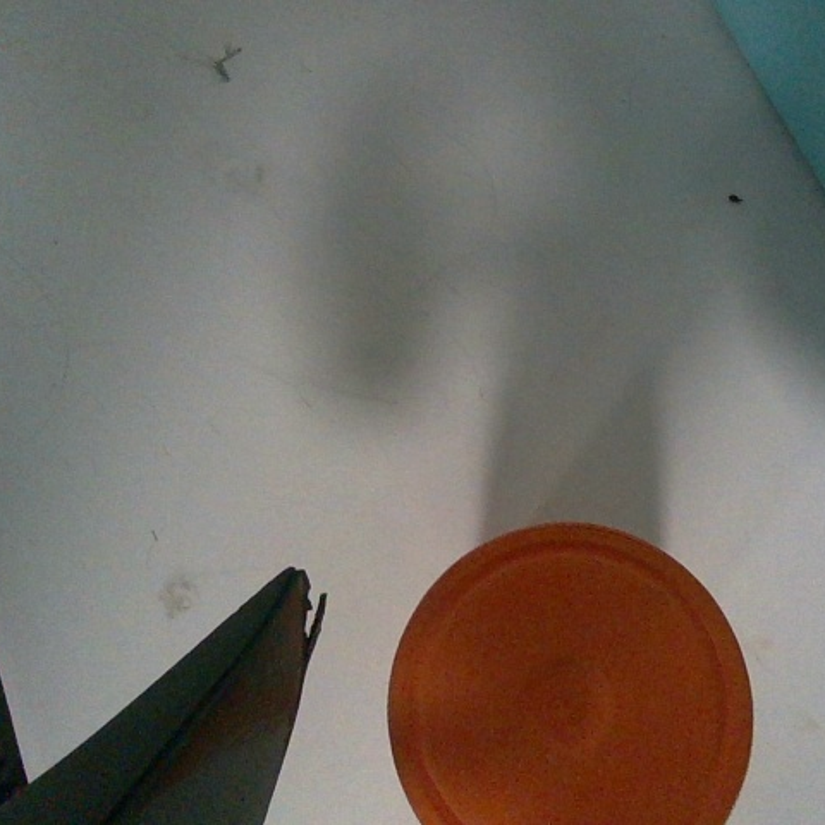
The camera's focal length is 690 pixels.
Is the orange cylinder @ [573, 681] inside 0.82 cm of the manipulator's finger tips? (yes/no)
No.
